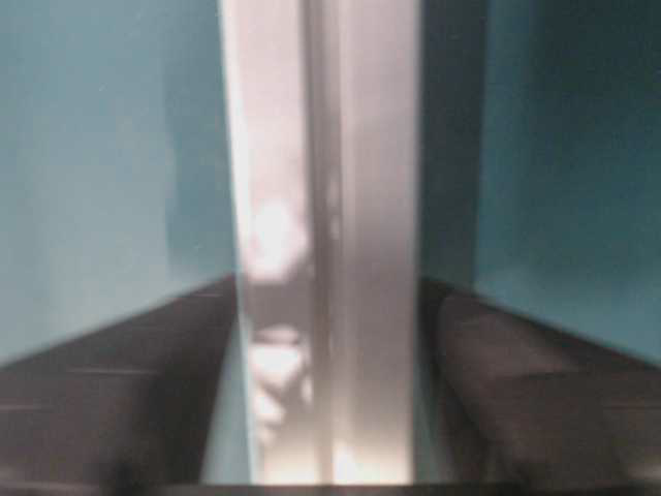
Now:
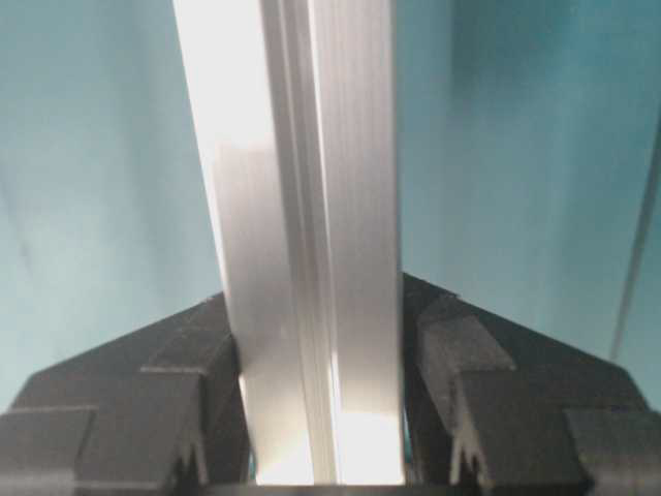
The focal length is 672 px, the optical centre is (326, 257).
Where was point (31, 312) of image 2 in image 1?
out of view
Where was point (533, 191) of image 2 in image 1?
out of view
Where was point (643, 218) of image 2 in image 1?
out of view
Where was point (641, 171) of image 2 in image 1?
out of view
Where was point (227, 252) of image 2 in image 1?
moved
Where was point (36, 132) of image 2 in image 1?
out of view
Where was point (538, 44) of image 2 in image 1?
out of view
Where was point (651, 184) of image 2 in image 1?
out of view
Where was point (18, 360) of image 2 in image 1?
out of view
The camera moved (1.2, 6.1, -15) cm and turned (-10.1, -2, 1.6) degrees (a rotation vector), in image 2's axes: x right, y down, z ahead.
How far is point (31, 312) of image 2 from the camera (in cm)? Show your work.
In image 1: out of view, so can't triangulate
Depth by eye ≈ 40.2 cm
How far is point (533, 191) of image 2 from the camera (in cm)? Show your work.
In image 1: out of view, so can't triangulate
Depth by eye ≈ 33.6 cm
